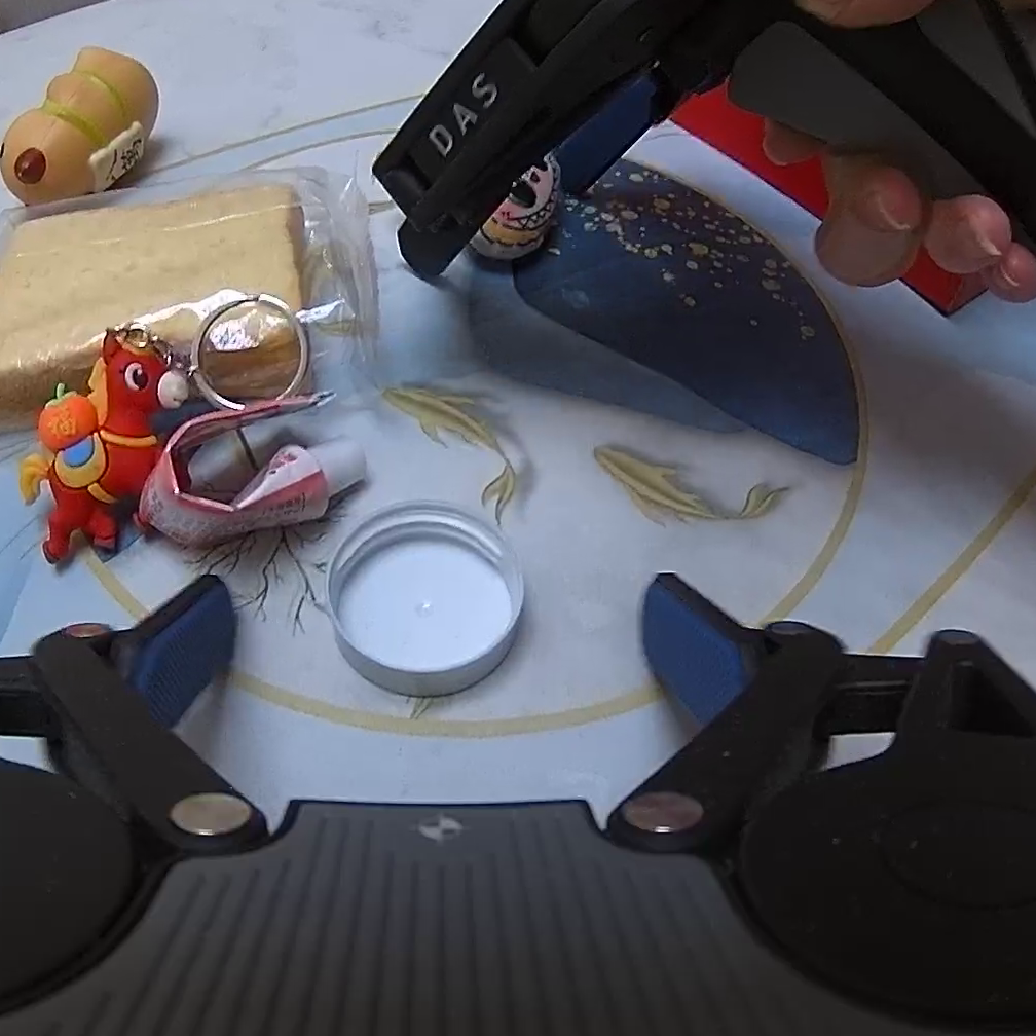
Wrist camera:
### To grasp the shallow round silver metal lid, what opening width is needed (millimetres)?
42 mm

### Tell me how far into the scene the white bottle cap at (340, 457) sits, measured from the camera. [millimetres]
180 mm

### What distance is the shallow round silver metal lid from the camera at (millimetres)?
167 mm

